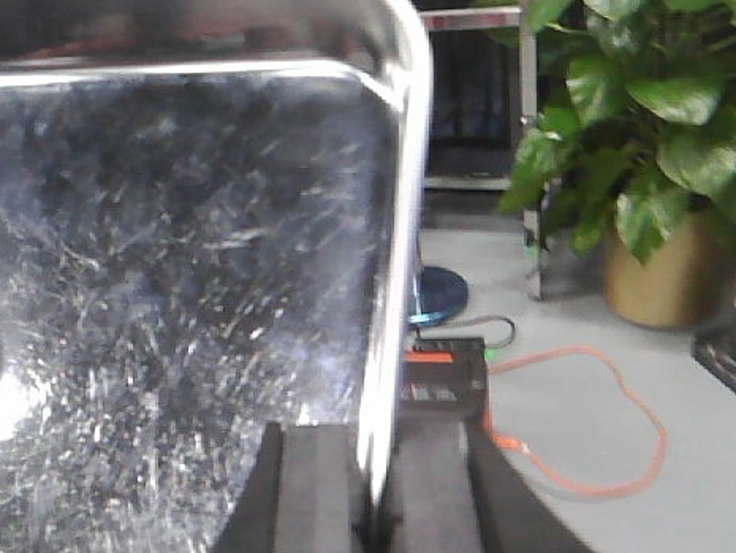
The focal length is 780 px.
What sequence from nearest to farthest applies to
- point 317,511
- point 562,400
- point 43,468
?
point 317,511, point 43,468, point 562,400

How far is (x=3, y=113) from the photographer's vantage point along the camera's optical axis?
0.198m

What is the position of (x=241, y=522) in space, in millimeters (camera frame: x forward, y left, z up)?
(99, 16, -31)

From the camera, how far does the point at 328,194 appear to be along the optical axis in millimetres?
173

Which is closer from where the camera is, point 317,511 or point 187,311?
point 317,511

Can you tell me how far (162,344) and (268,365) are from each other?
0.080ft

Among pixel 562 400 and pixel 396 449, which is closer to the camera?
pixel 396 449

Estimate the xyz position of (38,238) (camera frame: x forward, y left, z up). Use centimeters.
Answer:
(18.1, 7.7, 0.9)

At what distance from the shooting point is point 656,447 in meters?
1.504

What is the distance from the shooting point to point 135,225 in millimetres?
177

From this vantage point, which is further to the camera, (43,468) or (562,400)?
(562,400)

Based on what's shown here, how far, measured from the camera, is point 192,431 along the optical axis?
161mm

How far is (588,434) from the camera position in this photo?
5.121ft

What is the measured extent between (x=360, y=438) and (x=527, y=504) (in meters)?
0.032

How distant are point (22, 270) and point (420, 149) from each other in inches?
3.76

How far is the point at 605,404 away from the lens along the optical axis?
5.278 ft

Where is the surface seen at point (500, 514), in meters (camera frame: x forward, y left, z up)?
(0.095, -0.016, -0.029)

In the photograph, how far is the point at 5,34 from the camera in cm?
20.1

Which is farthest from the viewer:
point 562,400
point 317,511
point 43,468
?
point 562,400

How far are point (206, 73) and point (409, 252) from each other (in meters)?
0.069

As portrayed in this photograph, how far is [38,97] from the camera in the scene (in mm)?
196
